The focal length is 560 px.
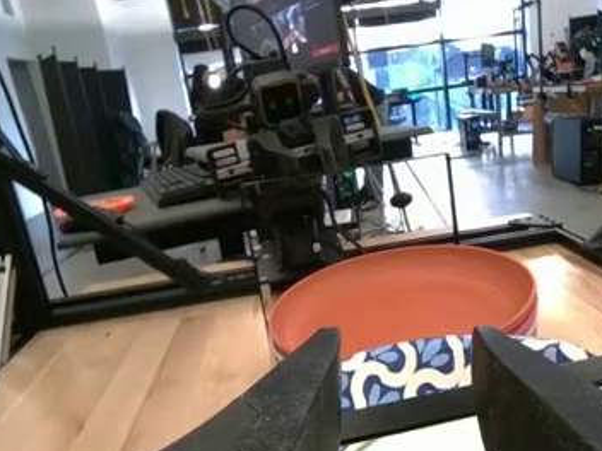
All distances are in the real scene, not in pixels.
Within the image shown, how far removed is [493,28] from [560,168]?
1533 millimetres

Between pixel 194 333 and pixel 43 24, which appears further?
pixel 43 24

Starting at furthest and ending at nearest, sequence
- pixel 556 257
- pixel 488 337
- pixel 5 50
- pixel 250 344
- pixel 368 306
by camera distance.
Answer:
1. pixel 5 50
2. pixel 556 257
3. pixel 250 344
4. pixel 368 306
5. pixel 488 337

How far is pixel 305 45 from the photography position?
123.2 cm

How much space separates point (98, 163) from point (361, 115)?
504.9 cm

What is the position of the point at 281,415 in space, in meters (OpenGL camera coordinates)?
(-0.002, -0.024, -0.068)

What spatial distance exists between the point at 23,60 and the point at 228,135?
5.406m

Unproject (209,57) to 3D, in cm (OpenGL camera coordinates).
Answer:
(-86.2, 162.3, -555.7)

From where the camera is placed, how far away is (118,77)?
18.039 ft

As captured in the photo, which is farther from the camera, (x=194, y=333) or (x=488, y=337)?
(x=194, y=333)

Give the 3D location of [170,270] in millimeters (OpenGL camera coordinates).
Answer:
(-171, -61, -754)

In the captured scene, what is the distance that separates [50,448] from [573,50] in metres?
5.579

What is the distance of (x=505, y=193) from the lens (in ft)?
15.168

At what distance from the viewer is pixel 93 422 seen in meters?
0.505

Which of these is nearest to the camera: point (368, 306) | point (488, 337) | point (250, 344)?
point (488, 337)

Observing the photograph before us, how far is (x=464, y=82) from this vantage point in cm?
535.2

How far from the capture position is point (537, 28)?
511.3 centimetres

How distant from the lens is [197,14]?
18.089 feet

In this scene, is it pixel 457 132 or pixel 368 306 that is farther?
pixel 457 132

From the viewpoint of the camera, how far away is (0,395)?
59.5cm

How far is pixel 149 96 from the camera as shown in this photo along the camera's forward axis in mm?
5594

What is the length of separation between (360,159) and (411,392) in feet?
1.187

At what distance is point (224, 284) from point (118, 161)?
5.103 metres
